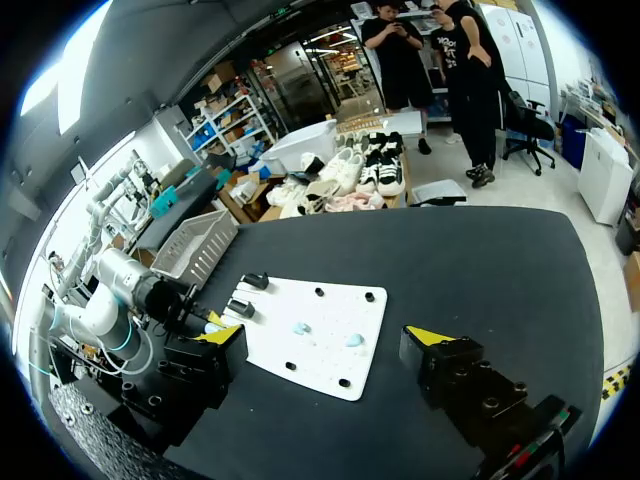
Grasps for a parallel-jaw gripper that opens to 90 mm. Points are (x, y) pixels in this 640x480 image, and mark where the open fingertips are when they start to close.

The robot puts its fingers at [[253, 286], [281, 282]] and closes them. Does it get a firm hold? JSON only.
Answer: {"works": false, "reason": "finger_hits_object"}

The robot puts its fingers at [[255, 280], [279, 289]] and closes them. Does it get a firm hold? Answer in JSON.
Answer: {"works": false, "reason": "finger_hits_object"}

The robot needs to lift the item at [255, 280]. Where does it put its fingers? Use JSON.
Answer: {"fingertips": [[250, 298], [268, 270]]}

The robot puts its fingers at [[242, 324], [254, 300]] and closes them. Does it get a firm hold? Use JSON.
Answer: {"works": true}

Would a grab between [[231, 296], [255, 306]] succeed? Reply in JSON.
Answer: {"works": false, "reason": "slips"}

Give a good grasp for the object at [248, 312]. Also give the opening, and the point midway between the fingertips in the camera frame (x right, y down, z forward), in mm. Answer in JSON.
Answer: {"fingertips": [[240, 324], [246, 298]], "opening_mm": 53, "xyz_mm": [-148, 109, 353]}

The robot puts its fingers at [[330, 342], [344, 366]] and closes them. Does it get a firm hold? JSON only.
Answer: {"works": false, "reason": "misses"}

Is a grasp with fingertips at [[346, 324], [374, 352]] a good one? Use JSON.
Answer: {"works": true}

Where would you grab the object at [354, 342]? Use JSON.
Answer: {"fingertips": [[346, 325], [367, 356]]}

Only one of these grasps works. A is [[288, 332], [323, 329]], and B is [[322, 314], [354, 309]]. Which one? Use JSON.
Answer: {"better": "A", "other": "misses"}

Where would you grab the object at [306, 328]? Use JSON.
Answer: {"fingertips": [[290, 332], [320, 331]]}

